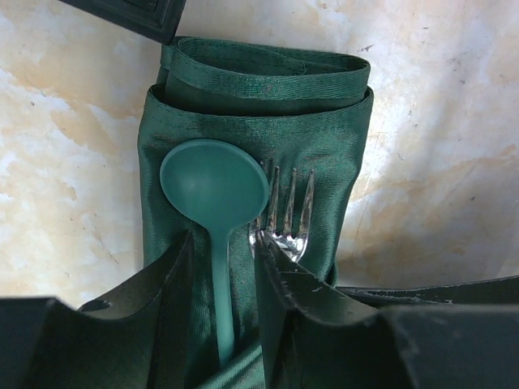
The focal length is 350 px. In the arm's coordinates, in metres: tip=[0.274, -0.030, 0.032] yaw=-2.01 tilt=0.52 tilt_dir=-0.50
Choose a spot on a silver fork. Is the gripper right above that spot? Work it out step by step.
Silver fork: pixel (291, 243)
Going straight down, the gripper lands at: (224, 239)
Error right in the picture ≈ 0.029 m
Error up in the picture ≈ -0.002 m
Picture right, in the arm's axes = (cos(yaw), sin(yaw)) = (cos(-2.01), sin(-2.01)) = (-0.425, -0.905)
Picture up, in the arm's axes = (-sin(yaw), cos(yaw)) = (0.905, -0.425)
Move = error right × picture right + error up × picture up = 0.029 × (-0.425, -0.905) + (-0.002) × (0.905, -0.425) = (-0.014, -0.025) m
New position = tip + move = (0.274, -0.030) + (-0.014, -0.025) = (0.260, -0.055) m
Length of the move = √((-0.014)² + (-0.025)²) = 0.029 m
Lined up (within 0.02 m)? 0.029 ≥ 0.02, so no
